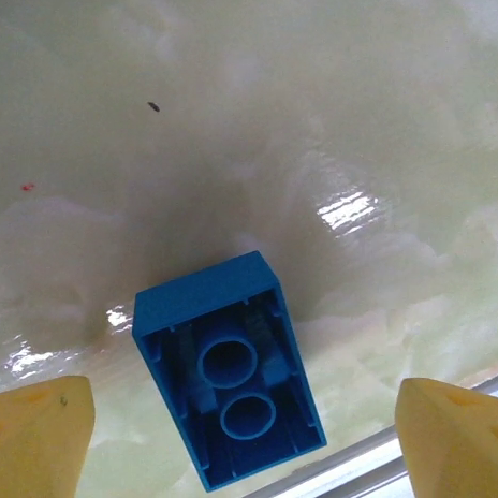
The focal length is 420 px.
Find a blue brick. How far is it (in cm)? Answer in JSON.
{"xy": [214, 334], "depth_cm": 9.1}
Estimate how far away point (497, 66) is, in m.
0.105
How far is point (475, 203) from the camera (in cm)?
11.6
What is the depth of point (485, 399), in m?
0.077
